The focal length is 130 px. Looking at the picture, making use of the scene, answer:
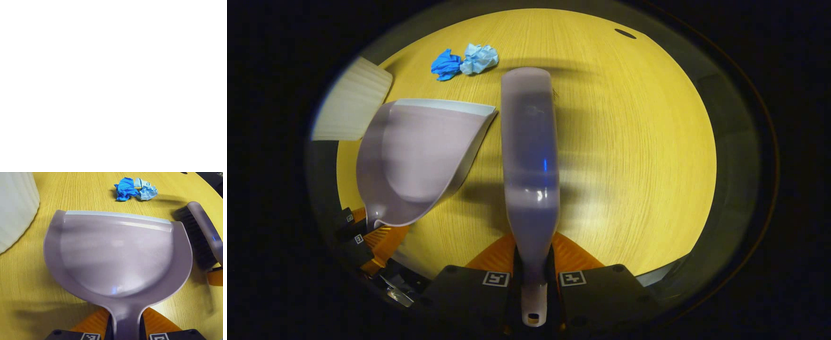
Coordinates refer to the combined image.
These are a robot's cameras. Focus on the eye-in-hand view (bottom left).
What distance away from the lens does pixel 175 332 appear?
68 mm

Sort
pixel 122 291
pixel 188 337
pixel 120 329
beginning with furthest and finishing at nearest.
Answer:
1. pixel 122 291
2. pixel 120 329
3. pixel 188 337

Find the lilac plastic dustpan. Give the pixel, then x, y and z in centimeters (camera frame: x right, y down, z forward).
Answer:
(117, 254), at (0.9, -0.3, 17.6)

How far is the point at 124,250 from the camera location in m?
0.178

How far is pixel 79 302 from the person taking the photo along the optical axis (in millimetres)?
167

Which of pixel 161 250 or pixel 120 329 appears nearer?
pixel 120 329

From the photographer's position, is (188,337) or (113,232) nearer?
(188,337)

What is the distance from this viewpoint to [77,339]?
6.8cm

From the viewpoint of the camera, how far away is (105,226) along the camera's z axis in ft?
0.605

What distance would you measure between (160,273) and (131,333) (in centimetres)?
10.4

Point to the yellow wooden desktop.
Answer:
(3,291)

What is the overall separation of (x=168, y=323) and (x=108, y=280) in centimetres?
9.8

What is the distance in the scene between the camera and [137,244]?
7.13 inches

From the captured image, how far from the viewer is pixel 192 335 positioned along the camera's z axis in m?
0.058

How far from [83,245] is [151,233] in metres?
0.104

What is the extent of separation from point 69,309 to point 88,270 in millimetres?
73

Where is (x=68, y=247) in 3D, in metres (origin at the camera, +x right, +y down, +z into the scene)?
(-0.062, -0.015, 0.174)

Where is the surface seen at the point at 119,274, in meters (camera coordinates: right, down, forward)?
(0.010, 0.028, 0.167)

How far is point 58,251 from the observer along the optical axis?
0.166m
